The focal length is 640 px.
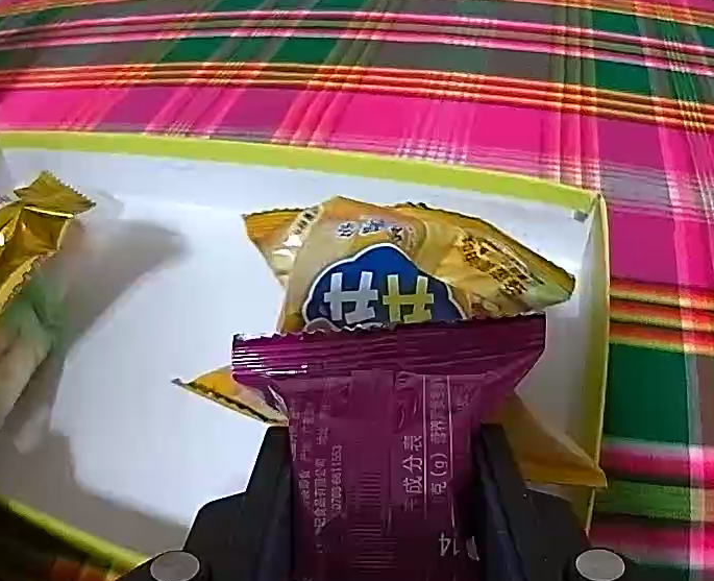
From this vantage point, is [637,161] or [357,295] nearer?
[357,295]

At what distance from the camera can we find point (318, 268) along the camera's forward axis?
14.9cm

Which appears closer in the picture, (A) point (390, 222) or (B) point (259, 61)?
(A) point (390, 222)

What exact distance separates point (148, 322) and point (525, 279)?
141 mm

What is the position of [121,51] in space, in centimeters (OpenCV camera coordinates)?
(-16.3, -16.3, 39.8)

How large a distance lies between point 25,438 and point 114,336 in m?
0.050

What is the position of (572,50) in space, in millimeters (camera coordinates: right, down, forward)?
(127, -142, 345)

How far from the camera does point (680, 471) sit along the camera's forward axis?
0.559ft

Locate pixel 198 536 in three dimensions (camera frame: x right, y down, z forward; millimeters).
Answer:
(-24, 37, 89)

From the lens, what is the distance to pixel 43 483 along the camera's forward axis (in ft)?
0.604

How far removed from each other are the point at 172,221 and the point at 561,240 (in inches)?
6.13

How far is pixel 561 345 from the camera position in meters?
0.202

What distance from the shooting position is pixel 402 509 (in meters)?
0.106

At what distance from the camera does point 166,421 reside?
0.196 m

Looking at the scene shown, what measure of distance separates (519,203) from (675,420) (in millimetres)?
91

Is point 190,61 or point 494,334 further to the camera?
point 190,61

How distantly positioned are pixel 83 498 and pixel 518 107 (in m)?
0.260

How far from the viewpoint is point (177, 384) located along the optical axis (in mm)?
206

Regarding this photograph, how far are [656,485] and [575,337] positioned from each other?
0.186 feet

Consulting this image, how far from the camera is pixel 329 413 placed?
111 millimetres

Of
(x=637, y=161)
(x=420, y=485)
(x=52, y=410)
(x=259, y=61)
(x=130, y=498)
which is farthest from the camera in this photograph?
(x=259, y=61)

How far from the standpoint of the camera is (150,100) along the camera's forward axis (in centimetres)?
34.4

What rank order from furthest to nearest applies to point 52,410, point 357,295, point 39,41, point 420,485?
point 39,41, point 52,410, point 357,295, point 420,485
